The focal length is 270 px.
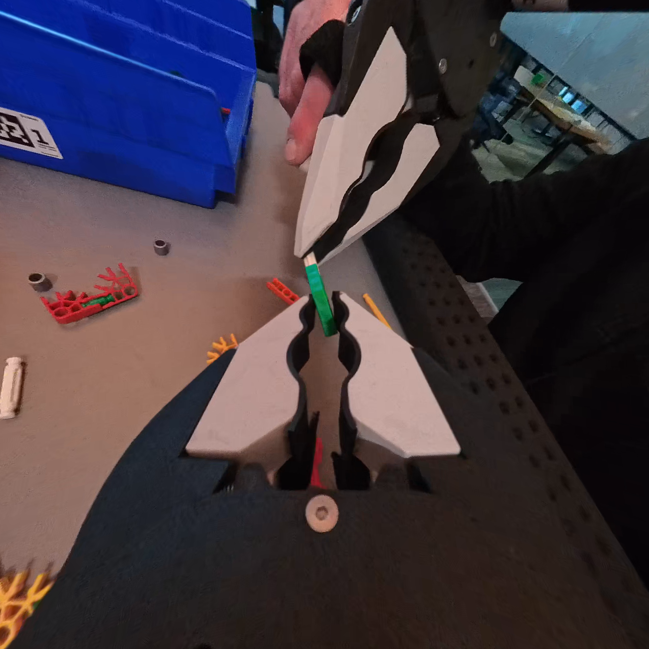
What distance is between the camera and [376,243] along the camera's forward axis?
11.74 inches

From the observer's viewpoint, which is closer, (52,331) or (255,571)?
(255,571)

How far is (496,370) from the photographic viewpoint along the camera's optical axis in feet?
0.829

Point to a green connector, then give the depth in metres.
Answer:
(321, 305), 0.130 metres

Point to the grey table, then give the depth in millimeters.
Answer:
(105, 217), 220 millimeters

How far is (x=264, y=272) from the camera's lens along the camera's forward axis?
24.6cm

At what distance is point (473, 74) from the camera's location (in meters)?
0.144

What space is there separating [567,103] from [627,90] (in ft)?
4.514

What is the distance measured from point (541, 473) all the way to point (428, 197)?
283mm

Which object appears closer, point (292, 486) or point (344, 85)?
point (344, 85)

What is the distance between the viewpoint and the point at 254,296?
0.754 ft

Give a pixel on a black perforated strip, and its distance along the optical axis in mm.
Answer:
(467, 337), 263 mm

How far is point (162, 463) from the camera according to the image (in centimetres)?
6.1

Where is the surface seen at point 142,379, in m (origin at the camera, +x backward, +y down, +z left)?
(-0.172, 0.035, 0.115)

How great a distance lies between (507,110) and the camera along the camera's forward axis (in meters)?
2.341

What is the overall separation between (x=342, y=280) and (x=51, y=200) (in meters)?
0.244

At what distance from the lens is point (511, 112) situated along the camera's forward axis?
7.619 ft

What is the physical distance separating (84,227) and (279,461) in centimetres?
24.6

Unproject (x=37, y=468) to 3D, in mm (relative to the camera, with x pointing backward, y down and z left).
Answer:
(-137, 72, 145)

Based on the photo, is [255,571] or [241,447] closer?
[255,571]
